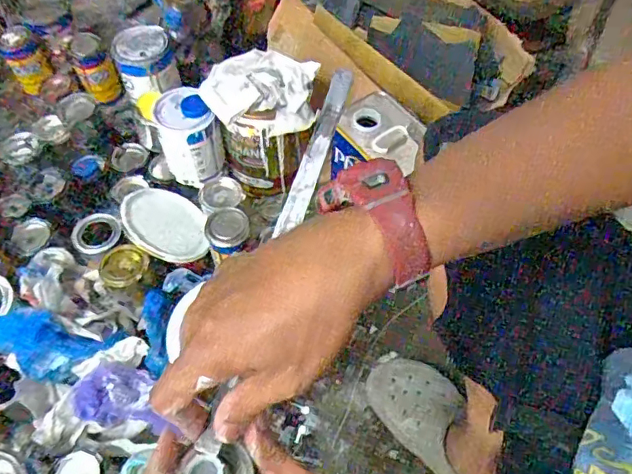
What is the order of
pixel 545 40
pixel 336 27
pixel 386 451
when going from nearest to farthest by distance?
pixel 386 451 → pixel 336 27 → pixel 545 40

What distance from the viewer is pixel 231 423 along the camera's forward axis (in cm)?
30.6

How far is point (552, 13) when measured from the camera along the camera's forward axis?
41.69 inches

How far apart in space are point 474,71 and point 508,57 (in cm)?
7.8

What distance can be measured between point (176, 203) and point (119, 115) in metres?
0.223

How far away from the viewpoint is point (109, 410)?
2.392 ft

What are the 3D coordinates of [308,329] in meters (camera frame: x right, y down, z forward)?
(-0.004, 0.048, 0.274)

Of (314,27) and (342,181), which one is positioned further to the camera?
(314,27)

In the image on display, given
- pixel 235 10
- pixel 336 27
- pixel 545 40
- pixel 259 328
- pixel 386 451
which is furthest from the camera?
pixel 545 40

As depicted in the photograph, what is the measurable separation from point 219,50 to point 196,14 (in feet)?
0.255

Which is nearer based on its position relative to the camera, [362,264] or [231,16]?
[362,264]

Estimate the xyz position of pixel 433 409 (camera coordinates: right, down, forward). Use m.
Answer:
(0.169, 0.249, 0.758)

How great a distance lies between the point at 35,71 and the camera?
1060 millimetres

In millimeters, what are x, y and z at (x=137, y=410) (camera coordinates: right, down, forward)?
(-251, 245, 741)

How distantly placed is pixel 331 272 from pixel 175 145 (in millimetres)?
668

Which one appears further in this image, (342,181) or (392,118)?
(392,118)

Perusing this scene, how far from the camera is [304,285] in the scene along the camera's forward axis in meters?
0.273

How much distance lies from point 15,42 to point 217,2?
41.0 cm

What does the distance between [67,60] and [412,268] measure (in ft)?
3.313

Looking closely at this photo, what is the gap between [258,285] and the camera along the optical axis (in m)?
0.277

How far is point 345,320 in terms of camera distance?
0.910ft

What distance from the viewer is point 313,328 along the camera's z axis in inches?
10.82

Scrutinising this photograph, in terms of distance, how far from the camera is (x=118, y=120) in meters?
0.976
